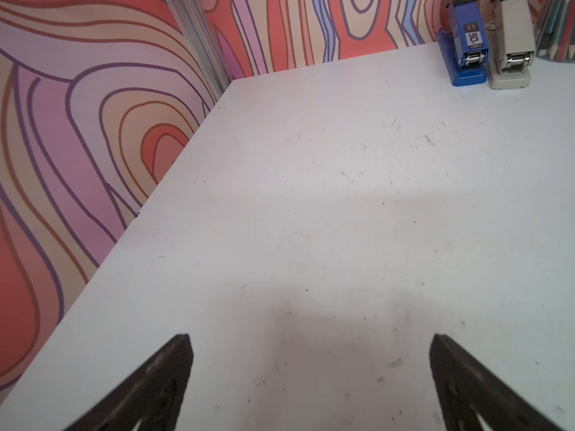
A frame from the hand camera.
Of the two, pixel (78, 33) and pixel (205, 101), the farther is pixel (205, 101).
Pixel (68, 214) lies at roughly 282 mm from the camera.
From the viewpoint of this photo, pixel (256, 69) is 459 mm away.
Between pixel (573, 222) and pixel (52, 306), the greater distance from the camera belongs to pixel (52, 306).
Judging by eye, pixel (284, 140) is 300 mm from the camera.
Taking depth into account, pixel (573, 222) and pixel (205, 101) are 495 mm apart.
From pixel (78, 33) to pixel (68, 214) it is 183 mm.
